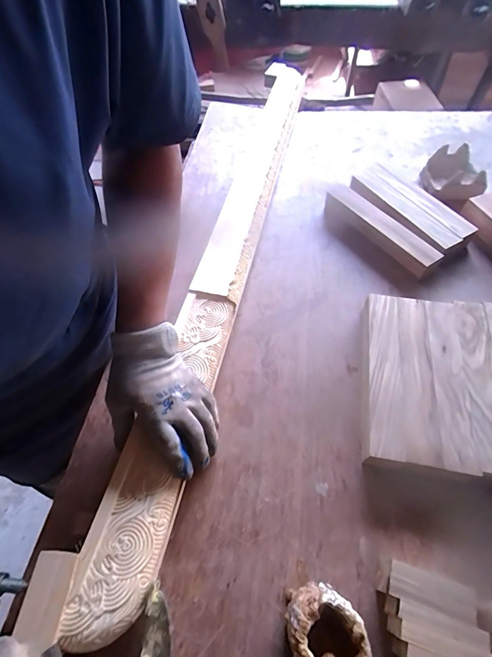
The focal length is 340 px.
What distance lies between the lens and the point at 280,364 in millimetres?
520

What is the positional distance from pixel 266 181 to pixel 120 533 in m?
0.652

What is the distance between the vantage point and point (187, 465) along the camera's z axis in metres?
0.397

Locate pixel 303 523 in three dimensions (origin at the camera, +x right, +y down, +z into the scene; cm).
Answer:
(6.9, 23.5, 40.5)

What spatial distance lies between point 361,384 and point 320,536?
0.685ft

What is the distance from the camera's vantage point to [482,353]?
0.467 m

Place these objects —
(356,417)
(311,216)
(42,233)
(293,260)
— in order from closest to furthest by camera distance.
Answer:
1. (42,233)
2. (356,417)
3. (293,260)
4. (311,216)

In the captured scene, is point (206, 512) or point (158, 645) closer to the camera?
point (158, 645)

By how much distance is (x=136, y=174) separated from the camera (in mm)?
346

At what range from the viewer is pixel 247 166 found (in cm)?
76.0

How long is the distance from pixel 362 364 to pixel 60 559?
0.441 meters

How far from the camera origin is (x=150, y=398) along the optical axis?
15.31 inches

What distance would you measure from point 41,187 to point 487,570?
547mm

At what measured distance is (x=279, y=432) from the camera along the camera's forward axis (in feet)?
1.520

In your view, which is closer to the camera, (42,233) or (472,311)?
(42,233)

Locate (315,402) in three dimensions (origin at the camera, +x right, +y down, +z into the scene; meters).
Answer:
(0.102, 0.108, 0.493)

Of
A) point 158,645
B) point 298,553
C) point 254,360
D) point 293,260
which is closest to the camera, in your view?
point 158,645

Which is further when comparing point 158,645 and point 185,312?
point 185,312

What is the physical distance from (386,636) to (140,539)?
10.79 inches

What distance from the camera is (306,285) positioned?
1.983ft

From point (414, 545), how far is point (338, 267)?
1.411 ft

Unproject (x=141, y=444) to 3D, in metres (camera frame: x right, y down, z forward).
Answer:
(-0.127, 0.141, 0.410)

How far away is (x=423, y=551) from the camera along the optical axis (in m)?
0.381
